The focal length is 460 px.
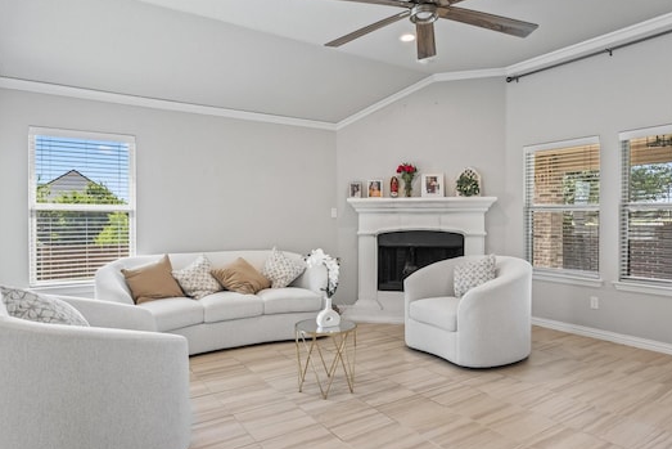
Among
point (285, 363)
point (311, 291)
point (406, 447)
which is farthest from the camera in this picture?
point (311, 291)

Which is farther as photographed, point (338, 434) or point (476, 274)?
point (476, 274)

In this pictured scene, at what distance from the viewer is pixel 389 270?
227 inches

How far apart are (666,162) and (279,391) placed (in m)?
3.89

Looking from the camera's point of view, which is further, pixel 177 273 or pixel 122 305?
pixel 177 273

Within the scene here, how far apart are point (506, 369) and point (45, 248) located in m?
4.36

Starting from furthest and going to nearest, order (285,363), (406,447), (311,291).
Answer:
(311,291) > (285,363) > (406,447)

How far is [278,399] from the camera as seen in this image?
3.17 meters

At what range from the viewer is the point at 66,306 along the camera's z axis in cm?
229

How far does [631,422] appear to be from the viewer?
274 cm

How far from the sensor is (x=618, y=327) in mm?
4391

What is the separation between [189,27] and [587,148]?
3994 mm

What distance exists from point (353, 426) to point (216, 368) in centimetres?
156

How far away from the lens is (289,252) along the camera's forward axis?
550cm

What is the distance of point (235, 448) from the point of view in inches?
98.9

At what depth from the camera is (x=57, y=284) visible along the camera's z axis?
448 centimetres

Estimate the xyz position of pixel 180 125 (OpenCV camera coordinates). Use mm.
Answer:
(-1720, -1097, 5122)

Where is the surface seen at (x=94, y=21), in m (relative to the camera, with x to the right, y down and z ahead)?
(-1.92, -1.62, 3.70)

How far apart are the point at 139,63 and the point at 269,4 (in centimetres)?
148

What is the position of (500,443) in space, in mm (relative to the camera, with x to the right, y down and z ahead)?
(913, 1211, 2517)

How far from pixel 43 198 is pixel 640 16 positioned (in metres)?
5.64

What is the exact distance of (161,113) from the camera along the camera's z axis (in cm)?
501

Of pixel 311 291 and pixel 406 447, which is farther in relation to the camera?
pixel 311 291
